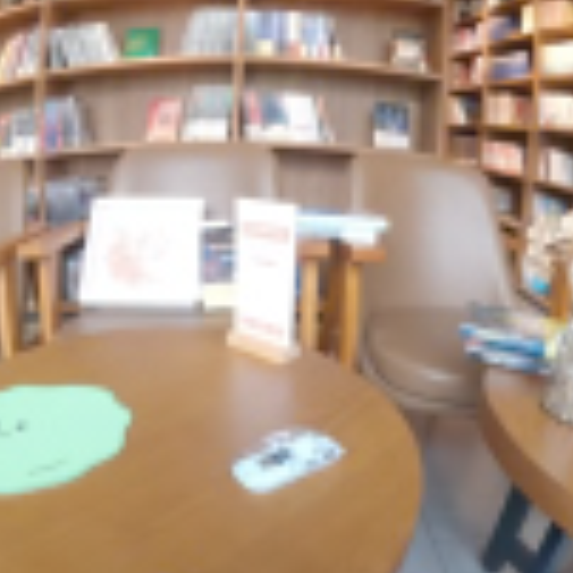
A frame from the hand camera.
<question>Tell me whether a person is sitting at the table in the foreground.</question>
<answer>No, nobody is.</answer>
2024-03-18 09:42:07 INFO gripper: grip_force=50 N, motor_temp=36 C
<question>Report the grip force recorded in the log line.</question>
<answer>The recorded grip force is 50 N.</answer>
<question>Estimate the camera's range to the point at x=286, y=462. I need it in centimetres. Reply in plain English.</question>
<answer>Approximately 45.1 centimeters.</answer>
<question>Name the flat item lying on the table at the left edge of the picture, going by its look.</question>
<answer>A pale green mat</answer>
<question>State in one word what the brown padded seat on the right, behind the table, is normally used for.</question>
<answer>Sitting</answer>
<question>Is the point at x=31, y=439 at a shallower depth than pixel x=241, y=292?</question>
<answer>Yes.</answer>
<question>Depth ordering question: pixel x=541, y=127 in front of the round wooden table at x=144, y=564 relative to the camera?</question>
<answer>No.</answer>
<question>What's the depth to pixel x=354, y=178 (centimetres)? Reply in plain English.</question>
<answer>Estimated at 131.8 centimeters.</answer>
